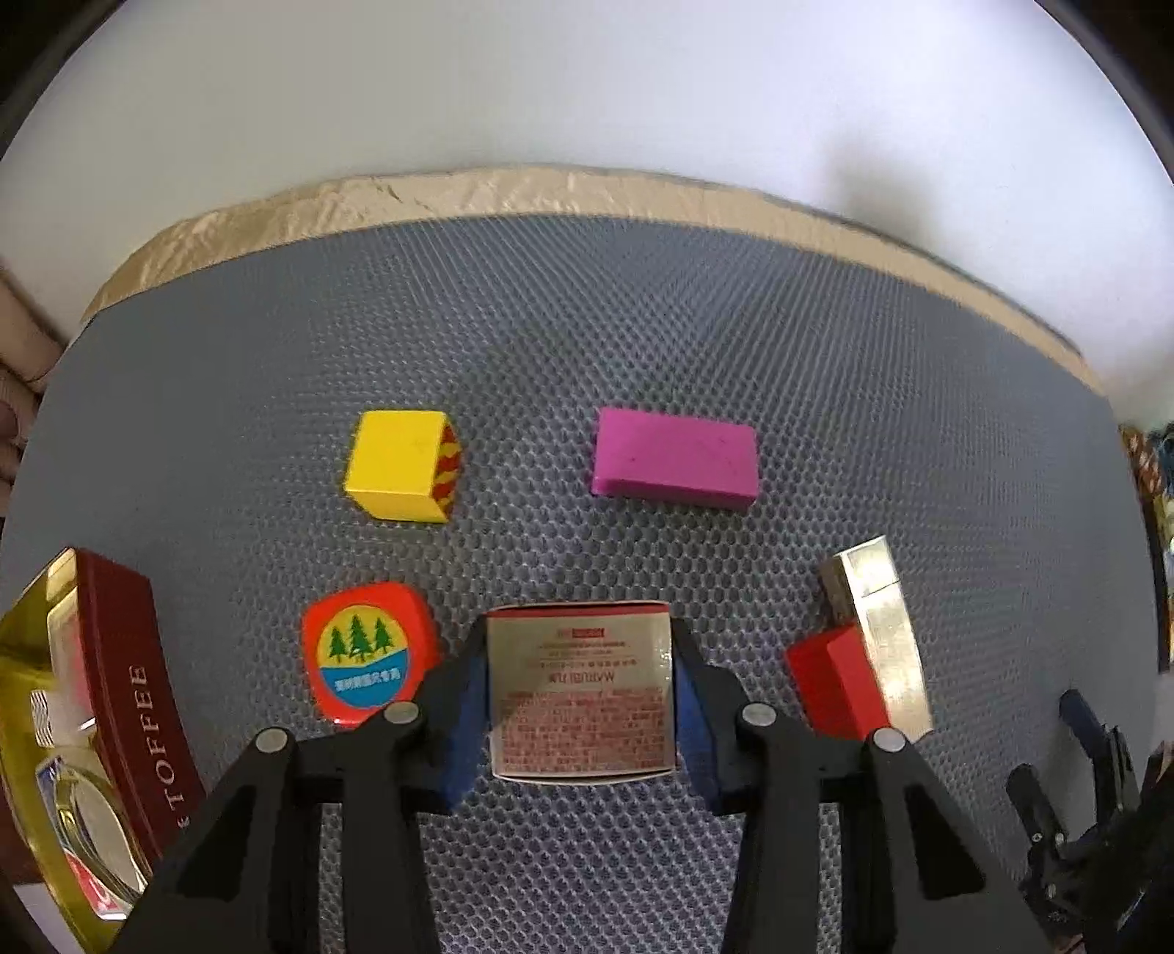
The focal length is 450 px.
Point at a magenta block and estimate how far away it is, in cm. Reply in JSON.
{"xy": [675, 459], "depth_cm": 15.2}
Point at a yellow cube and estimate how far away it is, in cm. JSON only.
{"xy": [399, 466], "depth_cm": 14.0}
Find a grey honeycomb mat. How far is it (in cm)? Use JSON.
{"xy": [659, 308], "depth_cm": 19.6}
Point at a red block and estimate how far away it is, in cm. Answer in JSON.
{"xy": [836, 686], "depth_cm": 12.4}
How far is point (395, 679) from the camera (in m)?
0.13
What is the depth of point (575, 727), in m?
0.10
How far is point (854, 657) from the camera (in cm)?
12.6
